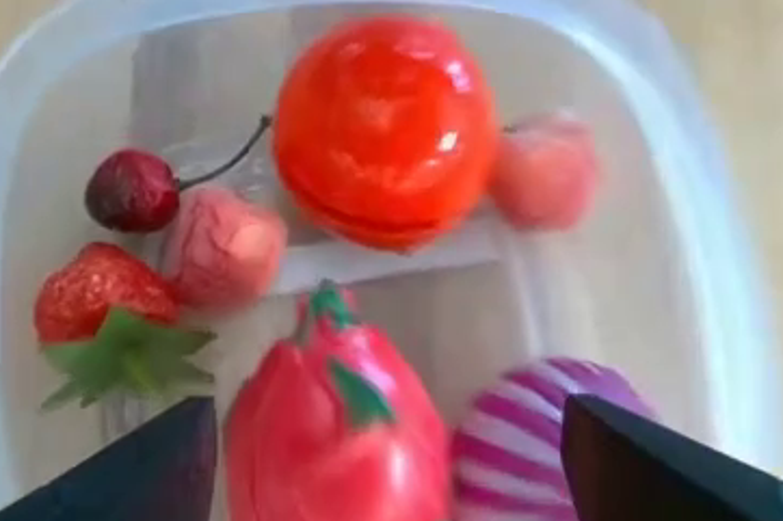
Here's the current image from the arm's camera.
- Sorting by position in the frame with the highest in the image listed first, which of the pink dragon fruit at x=334, y=461 or the red tomato at x=386, y=98 comes first?
A. the pink dragon fruit
B. the red tomato
- B
- If you trim the photo inward from its left edge, which gets cut off first, the strawberry at x=107, y=308 or the red tomato at x=386, y=98?
A. the strawberry
B. the red tomato
- A
- Treating the picture as a map oriented with north at the top, which is further south: the cherry at x=139, y=189 or the red tomato at x=386, y=98?
A. the cherry
B. the red tomato
- A
- Coming at the red tomato at x=386, y=98 from the side opposite the strawberry at x=107, y=308: is that the left or right in the camera image?
A. left
B. right
- B
